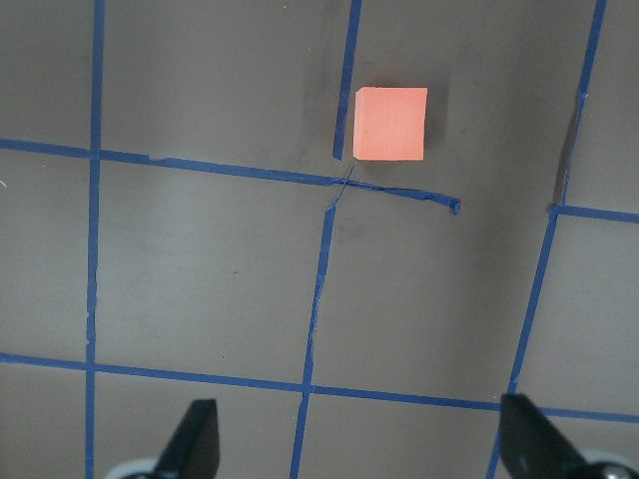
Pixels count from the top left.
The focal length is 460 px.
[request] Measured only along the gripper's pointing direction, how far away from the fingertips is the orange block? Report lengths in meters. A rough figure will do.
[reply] In the gripper's forward direction, the gap from the tips to the orange block measures 0.27 metres.
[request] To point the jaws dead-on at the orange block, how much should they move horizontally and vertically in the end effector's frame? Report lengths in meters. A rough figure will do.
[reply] Relative to where the gripper currently aims, the orange block lies 0.05 metres right and 0.14 metres up.
